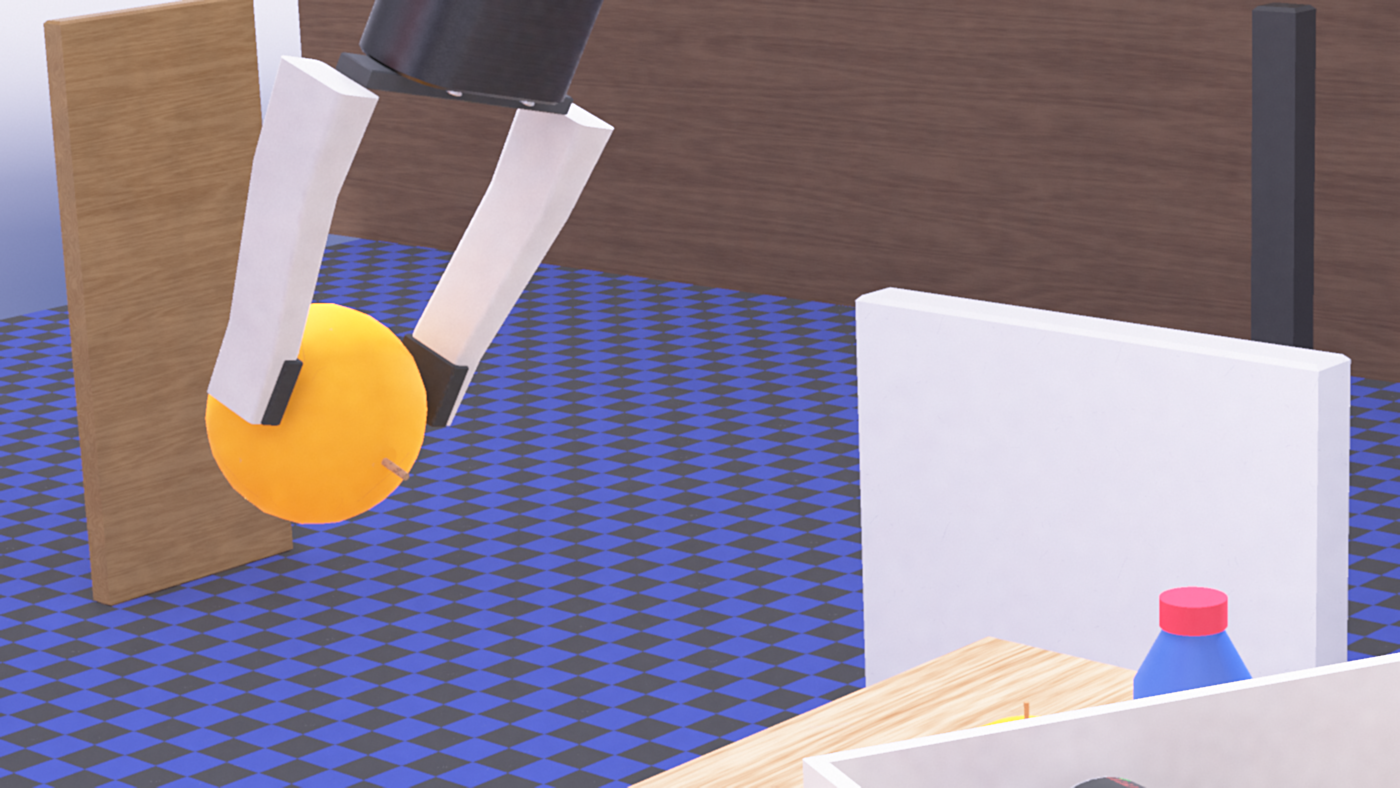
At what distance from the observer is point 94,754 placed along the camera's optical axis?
369.9 cm

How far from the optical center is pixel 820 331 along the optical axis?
18.605 ft

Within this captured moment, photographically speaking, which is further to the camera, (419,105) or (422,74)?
(419,105)

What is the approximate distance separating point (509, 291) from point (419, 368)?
0.126ft

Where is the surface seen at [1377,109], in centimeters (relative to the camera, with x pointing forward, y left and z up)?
(507.6, -107.5, 45.2)

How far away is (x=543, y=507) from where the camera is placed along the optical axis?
4636 mm

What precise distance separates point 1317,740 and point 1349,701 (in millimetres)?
21

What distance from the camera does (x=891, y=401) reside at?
8.656 feet

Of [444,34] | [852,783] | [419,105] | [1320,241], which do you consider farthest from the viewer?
[419,105]

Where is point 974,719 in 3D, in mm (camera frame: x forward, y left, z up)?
(1637, -140, -167)

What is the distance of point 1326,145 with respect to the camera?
5149mm

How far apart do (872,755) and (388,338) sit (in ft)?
1.141

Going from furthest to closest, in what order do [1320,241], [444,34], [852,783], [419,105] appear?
[419,105] → [1320,241] → [852,783] → [444,34]

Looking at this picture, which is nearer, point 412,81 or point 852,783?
point 412,81

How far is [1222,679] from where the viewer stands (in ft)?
4.568

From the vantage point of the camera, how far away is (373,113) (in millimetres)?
6566

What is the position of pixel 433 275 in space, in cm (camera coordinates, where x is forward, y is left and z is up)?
(627.3, 52.3, 23.2)

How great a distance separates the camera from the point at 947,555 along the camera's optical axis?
8.632 feet

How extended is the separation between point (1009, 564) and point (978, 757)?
132.3cm

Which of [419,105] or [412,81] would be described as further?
[419,105]

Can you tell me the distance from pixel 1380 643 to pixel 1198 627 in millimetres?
2599

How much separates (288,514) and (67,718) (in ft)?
9.597

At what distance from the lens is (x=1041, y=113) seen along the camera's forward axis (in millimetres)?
5494
